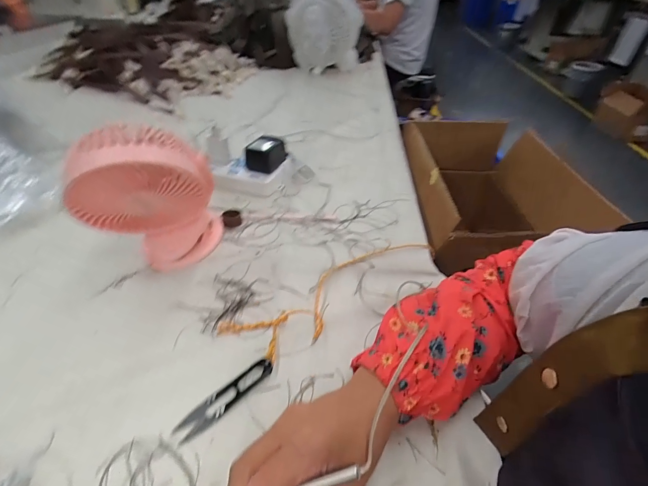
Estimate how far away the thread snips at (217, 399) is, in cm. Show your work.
Edge pixels: (178, 442), (273, 365)
Physical size ~ 11.7 cm
Size in pixels = sqrt((273 - 178)**2 + (442 - 365)**2) = 122 px
Focal length ~ 340 px
Distance = focal length * physical size / size in pixels = 340 * 11.7 / 122 = 32.6 cm
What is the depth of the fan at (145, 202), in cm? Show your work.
Edge pixels: (62, 192), (213, 192)
Physical size ~ 18.1 cm
Size in pixels = 213 - 62 = 151 px
Distance = focal length * physical size / size in pixels = 340 * 18.1 / 151 = 40.8 cm
